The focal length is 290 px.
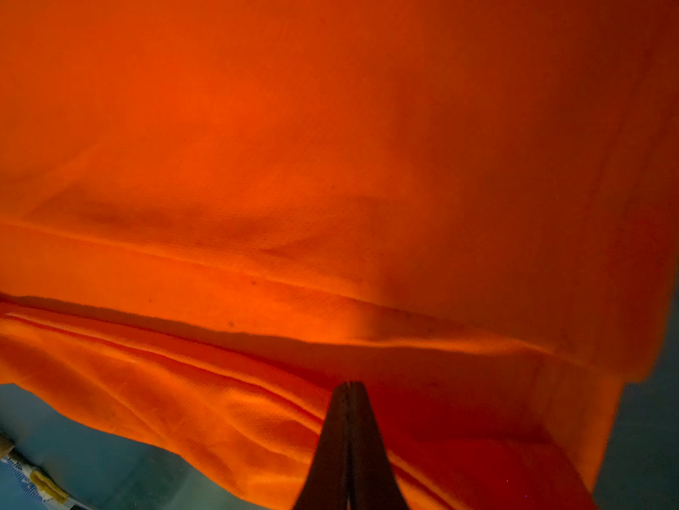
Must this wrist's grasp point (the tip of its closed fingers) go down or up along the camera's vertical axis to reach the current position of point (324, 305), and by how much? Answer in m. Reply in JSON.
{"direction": "up", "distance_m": 0.028}

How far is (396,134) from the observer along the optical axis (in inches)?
2.86

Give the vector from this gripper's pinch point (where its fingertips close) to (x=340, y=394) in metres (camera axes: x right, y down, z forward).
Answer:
(0.000, -0.007, -0.010)

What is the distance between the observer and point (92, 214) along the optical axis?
0.12 m

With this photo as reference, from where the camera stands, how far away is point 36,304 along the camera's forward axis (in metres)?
0.19

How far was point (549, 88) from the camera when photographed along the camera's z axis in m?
0.06

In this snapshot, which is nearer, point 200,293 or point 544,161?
point 544,161

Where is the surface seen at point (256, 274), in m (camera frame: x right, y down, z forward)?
(-0.028, 0.006, 0.097)

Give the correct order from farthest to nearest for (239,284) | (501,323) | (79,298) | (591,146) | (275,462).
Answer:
(79,298)
(275,462)
(239,284)
(501,323)
(591,146)

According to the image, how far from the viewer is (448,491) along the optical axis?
0.276 ft

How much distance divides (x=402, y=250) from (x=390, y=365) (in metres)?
0.05

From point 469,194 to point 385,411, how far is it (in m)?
0.08

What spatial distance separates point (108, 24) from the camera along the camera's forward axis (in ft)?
0.27

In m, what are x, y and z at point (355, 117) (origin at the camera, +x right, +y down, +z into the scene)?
(0.004, -0.034, 0.074)

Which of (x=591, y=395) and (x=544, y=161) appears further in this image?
(x=591, y=395)

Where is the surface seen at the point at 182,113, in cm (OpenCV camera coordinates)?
(-4.9, -4.2, 8.8)

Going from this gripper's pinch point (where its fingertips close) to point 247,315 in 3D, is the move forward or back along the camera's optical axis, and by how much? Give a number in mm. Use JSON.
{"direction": "forward", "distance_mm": 27}

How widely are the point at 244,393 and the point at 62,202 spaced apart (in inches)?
4.26

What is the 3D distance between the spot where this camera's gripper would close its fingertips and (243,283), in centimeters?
5.4

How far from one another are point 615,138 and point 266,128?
8.4 cm

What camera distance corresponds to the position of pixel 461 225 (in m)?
0.08

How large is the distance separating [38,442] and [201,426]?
44.4cm

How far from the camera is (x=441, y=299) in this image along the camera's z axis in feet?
0.28

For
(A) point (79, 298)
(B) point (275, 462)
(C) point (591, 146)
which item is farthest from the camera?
(A) point (79, 298)

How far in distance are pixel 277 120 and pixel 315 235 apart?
0.109 feet

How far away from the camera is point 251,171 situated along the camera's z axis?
8.9cm

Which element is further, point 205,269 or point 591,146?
point 205,269
